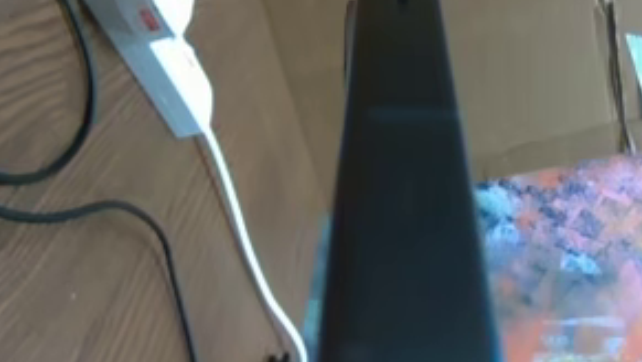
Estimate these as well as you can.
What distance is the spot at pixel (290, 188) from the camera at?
878 millimeters.

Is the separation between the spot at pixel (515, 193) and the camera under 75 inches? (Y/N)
Y.

